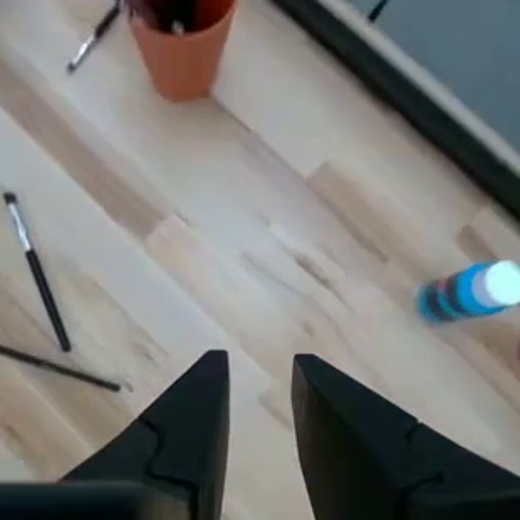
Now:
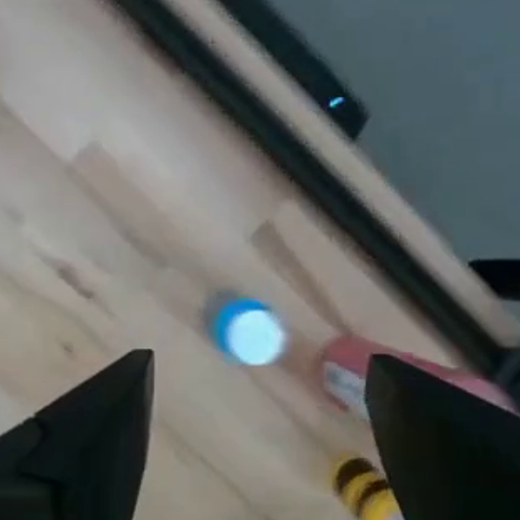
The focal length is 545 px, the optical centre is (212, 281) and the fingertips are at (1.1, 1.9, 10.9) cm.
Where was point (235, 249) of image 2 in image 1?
[443, 247]
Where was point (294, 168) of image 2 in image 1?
[490, 181]
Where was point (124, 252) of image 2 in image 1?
[352, 248]
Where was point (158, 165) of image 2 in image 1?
[377, 181]
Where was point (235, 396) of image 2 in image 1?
[451, 375]
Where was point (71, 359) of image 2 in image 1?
[310, 338]
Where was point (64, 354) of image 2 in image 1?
[304, 333]
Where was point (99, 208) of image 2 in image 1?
[332, 214]
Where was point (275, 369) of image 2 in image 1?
[485, 353]
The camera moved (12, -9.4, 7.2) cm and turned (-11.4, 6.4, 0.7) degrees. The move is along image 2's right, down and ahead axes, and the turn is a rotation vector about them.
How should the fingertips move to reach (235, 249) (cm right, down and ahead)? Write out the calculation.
In image 1: (443, 247)
Lens distortion: small
Without the rotation = (443, 247) rotated by (11.4, -6.4, -0.7) degrees = (379, 136)
Parallax in x = 379 - 235 = 144 px
Pixels from centre = 379 - 212 = 167 px
Depth = (focal length · move right - pixels from centre · move ahead) / parallax = (545 · 12 - 167 · 7.2) / 144 = (6540 - 1202.4) / 144 = 5337.6 / 144 = 37.1 cm
Right of the camera = (x - centre x) · depth / focal length = (235 - 212) · 37.1 / 545 = 1.6 cm
Down from the camera = (y - centre y) · depth / focal length = (249 - 281) · 37.1 / 545 = -2.2 cm
From the fingertips = (right, down, depth) - fingertips = (1.6, -2.2, 37.1) - (1.1, 1.9, 10.9) = (0.5, -4.1, 26.2) cm
If I closed now, would that point be between the fingertips? no
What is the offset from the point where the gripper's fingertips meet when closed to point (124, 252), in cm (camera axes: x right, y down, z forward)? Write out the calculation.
In image 1: (352, 248)
Lens distortion: small
Without the rotation = (352, 248) rotated by (11.4, -6.4, -0.7) degrees = (291, 137)
Parallax in x = 291 - 124 = 167 px
Pixels from centre = 291 - 212 = 79 px
Depth = (focal length · move right - pixels from centre · move ahead) / parallax = (545 · 12 - 79 · 7.2) / 167 = (6540 - 568.8) / 167 = 5971.2 / 167 = 35.8 cm
Right of the camera = (x - centre x) · depth / focal length = (124 - 212) · 35.8 / 545 = -5.8 cm
Down from the camera = (y - centre y) · depth / focal length = (252 - 281) · 35.8 / 545 = -1.9 cm
From the fingertips = (right, down, depth) - fingertips = (-5.8, -1.9, 35.8) - (1.1, 1.9, 10.9) = (-6.9, -3.8, 24.9) cm
If I closed now, would that point be between the fingertips? no
